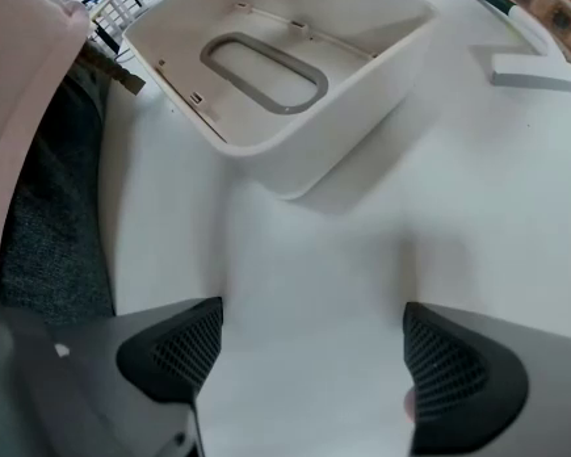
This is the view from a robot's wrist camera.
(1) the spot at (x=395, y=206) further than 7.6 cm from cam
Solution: Yep.
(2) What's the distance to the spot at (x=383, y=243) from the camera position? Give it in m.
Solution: 0.103 m or so.
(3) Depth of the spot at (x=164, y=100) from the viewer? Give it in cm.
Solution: Approximately 14.9 cm.
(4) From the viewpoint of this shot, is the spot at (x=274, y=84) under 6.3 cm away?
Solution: Nope.
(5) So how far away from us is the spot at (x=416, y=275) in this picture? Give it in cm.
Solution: Roughly 9.7 cm.
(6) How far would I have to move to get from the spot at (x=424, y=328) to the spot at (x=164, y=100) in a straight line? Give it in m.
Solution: About 0.241 m apart.
